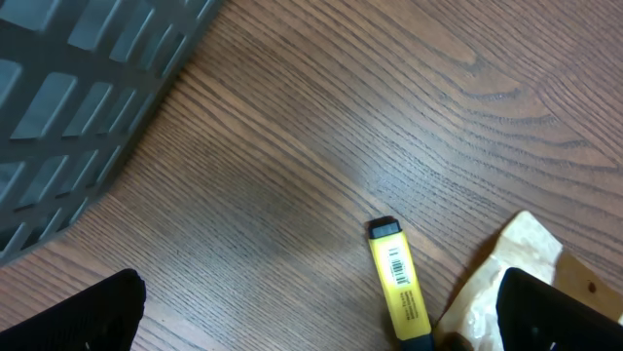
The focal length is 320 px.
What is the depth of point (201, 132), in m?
0.224
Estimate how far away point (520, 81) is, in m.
0.222
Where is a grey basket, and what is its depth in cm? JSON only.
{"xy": [93, 54], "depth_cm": 11.1}
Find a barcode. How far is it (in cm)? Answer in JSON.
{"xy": [399, 272], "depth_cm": 21.9}
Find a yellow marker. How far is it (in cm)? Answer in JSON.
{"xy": [387, 238], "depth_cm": 21.8}
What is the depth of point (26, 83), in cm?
9.3
